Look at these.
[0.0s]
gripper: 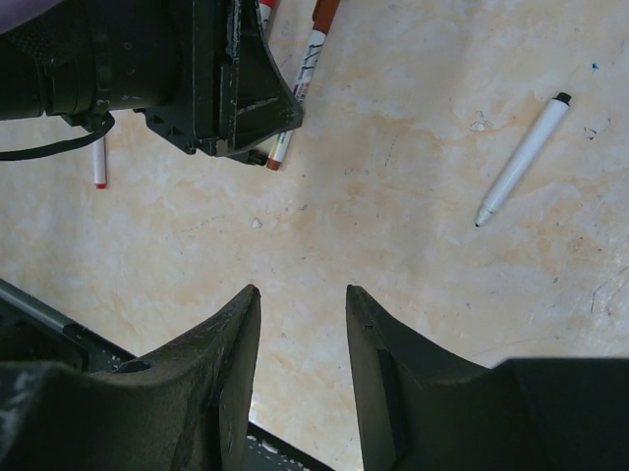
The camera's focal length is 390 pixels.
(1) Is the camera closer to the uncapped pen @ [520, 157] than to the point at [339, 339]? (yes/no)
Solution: yes
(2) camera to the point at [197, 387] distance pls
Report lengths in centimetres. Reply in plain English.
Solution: As far as I can tell, the point at [197, 387] is 6.5 centimeters from the camera.
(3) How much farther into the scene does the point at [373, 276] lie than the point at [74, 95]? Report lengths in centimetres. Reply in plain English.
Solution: From the camera, the point at [373, 276] is more distant than the point at [74, 95] by 11.5 centimeters.
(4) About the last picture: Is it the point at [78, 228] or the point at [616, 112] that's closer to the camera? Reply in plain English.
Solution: Between the point at [616, 112] and the point at [78, 228], the nearer to the camera turns out to be the point at [616, 112].
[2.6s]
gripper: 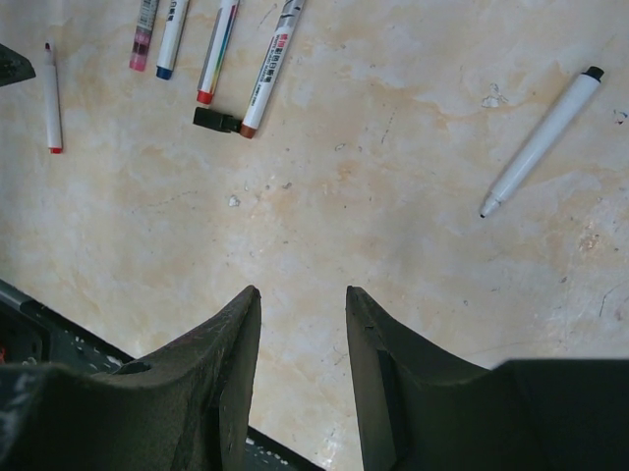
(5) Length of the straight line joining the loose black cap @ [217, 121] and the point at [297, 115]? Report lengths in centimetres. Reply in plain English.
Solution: The loose black cap @ [217, 121] and the point at [297, 115] sit about 5.3 centimeters from each other.
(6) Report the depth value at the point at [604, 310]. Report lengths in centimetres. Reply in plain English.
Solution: Measured from the camera, the point at [604, 310] is 19.5 centimeters away.
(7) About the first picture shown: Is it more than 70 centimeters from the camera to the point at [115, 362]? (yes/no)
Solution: no
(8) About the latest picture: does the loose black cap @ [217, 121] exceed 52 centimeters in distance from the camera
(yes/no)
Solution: no
